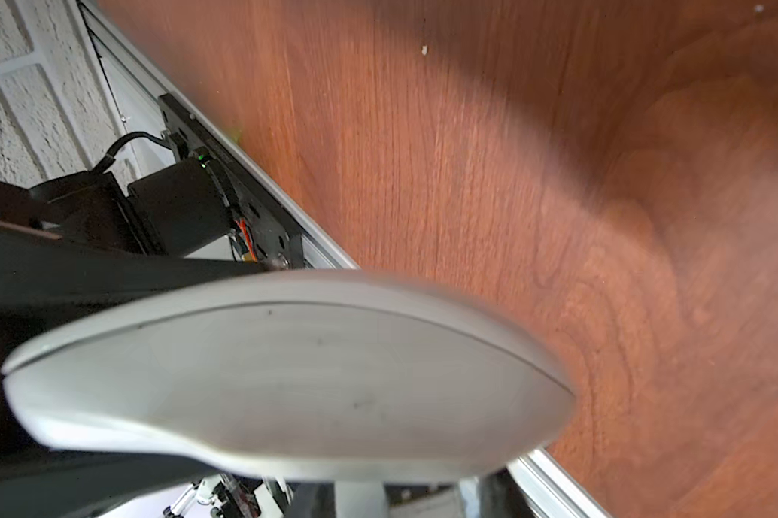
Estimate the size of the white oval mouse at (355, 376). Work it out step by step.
Actual size ≈ 10.1 cm
Edge pixels: (2, 370), (569, 380)
Size in pixels = sqrt((569 - 2)^2 + (380 - 370)^2) = 567 px
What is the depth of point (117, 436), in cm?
8.3
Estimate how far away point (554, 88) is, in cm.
14.1
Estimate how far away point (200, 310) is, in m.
0.087
